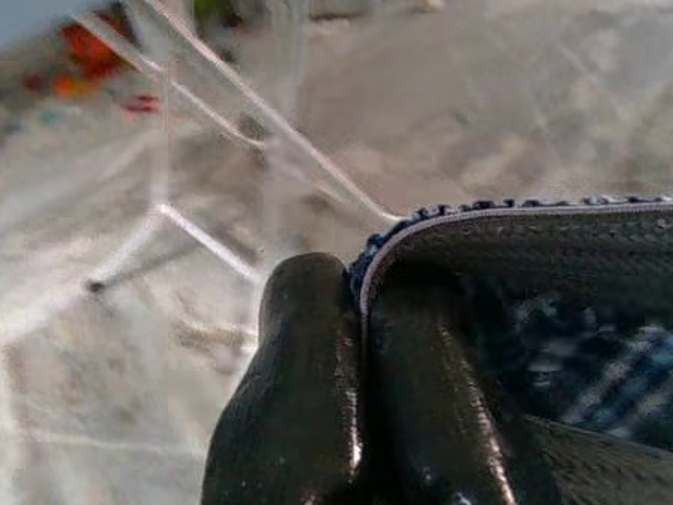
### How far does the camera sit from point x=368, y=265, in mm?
about 85mm

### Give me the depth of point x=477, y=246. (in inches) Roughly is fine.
about 3in

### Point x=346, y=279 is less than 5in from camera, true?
yep

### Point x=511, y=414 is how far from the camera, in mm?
about 64mm

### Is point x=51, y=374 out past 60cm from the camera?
yep

